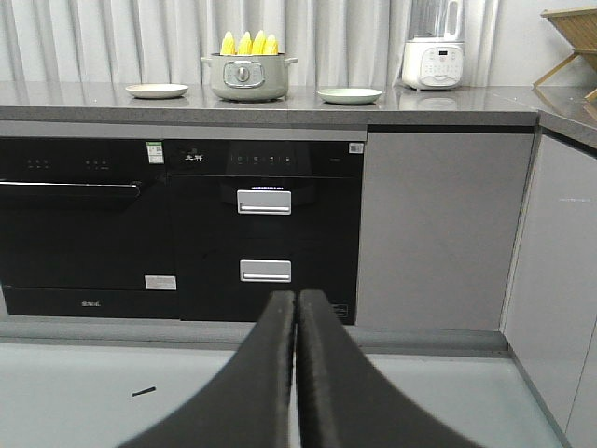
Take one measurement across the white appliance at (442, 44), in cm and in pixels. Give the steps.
True span ≈ 19.6 cm
Endpoints: (406, 44), (464, 44)
Apparent span = 464 − 406 = 58 px
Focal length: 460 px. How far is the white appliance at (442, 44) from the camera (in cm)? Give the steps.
Distance = focal length × true span ÷ apparent span = 460 × 19.6 ÷ 58 = 155.4 cm
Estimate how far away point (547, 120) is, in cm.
120.9
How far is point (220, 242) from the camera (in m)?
1.467
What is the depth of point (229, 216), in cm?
143.3
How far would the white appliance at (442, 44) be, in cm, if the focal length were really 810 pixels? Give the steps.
Distance = focal length × true span ÷ apparent span = 810 × 19.6 ÷ 58 = 273.7 cm
